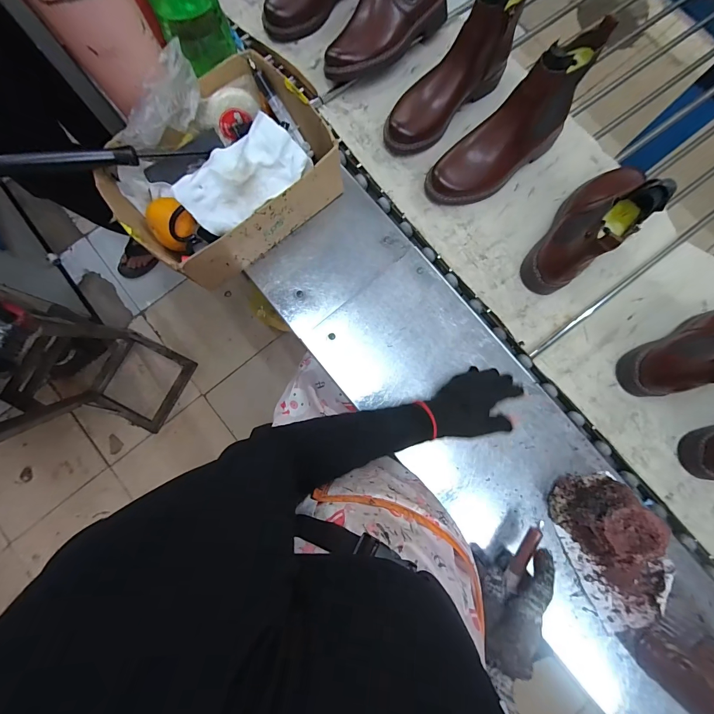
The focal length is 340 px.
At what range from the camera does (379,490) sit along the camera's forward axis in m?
0.385

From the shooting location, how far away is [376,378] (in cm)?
50.9

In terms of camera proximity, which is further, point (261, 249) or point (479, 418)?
point (261, 249)

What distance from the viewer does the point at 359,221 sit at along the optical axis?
542 mm

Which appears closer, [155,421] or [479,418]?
[479,418]

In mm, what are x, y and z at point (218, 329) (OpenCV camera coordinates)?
(-495, -97, 1226)

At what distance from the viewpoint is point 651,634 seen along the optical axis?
45.3 cm

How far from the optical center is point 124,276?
1245 mm

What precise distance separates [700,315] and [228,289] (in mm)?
1228

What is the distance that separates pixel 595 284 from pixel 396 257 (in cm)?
33.3

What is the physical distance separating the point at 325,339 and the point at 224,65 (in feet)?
1.272

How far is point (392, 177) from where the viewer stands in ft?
1.913

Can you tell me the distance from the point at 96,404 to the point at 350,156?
3.812ft

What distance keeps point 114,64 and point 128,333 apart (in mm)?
894

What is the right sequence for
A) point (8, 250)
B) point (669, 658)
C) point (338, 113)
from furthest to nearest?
point (8, 250)
point (338, 113)
point (669, 658)

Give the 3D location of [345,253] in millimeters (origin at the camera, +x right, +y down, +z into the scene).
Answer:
(-19, -163, 539)

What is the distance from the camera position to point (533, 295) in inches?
21.84

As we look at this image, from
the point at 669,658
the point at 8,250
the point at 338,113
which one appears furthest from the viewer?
the point at 8,250

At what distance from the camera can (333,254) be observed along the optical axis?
0.539 metres

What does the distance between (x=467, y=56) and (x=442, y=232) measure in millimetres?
242

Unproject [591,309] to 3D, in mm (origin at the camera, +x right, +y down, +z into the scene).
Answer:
(378, -77, 556)

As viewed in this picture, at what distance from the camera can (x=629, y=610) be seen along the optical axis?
45.5 cm

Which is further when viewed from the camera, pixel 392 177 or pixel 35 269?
pixel 35 269
